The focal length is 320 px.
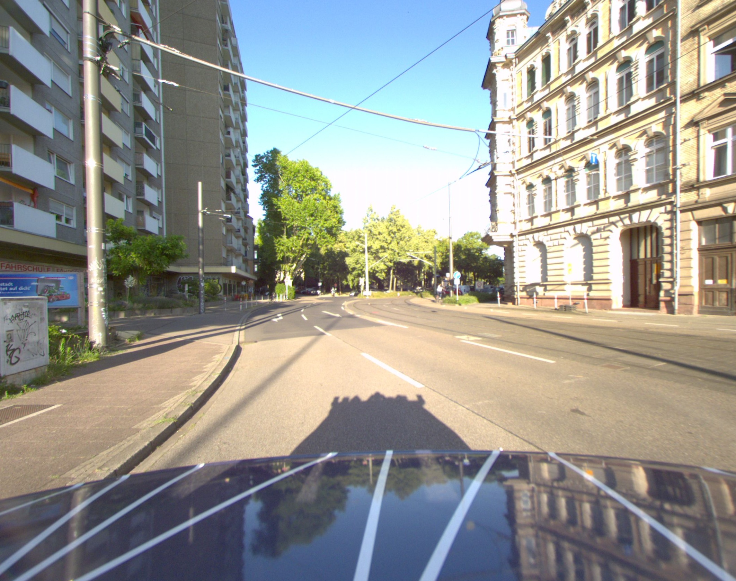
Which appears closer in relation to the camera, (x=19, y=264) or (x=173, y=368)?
(x=173, y=368)

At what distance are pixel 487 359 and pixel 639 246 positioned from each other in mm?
14348

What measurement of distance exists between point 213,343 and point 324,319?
24.5 ft

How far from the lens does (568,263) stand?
15.9 m

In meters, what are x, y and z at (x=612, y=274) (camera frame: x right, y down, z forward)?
(12.44, -0.80, 15.08)

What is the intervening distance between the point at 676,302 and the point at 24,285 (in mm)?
22042

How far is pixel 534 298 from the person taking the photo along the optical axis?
60.1 ft

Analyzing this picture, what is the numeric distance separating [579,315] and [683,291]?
13.2ft

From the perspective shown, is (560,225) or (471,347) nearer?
(471,347)

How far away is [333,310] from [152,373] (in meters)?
16.7

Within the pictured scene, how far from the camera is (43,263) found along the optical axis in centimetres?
1870

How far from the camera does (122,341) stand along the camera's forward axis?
9.93 metres

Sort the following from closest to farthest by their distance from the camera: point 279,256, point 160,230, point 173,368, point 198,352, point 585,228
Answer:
point 173,368 < point 198,352 < point 585,228 < point 160,230 < point 279,256

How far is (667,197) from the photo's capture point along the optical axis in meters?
12.8

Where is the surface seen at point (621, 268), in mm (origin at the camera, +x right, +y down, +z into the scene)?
(13047, -1141, 15267)

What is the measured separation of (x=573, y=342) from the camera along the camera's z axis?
27.3 ft

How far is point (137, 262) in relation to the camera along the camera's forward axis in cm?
1904

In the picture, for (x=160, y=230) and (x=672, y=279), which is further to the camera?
(x=160, y=230)

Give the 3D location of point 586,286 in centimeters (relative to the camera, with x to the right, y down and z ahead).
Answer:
(1206, -24, 1645)

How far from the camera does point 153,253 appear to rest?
63.6 ft

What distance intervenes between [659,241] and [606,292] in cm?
319

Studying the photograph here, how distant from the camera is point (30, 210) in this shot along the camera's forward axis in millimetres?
16893

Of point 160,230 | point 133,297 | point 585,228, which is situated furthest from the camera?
point 160,230
